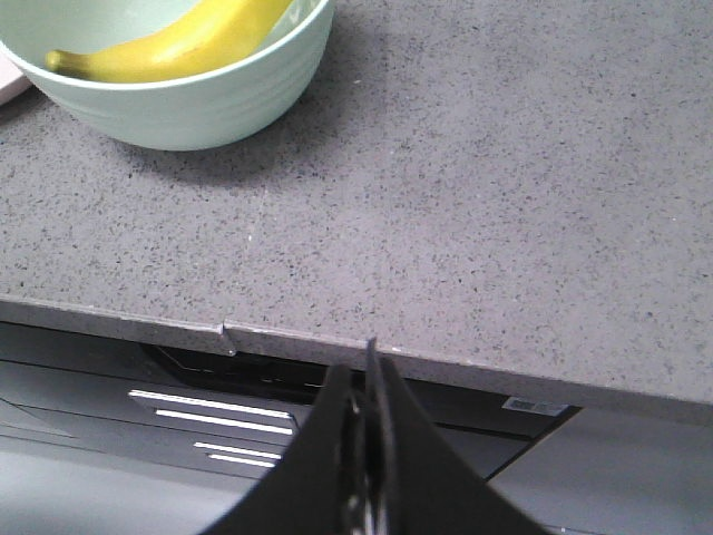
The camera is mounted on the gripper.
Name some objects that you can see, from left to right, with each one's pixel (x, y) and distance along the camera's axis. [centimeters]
- yellow banana: [212, 35]; 33.9 cm
- light green bowl: [230, 104]; 28.4 cm

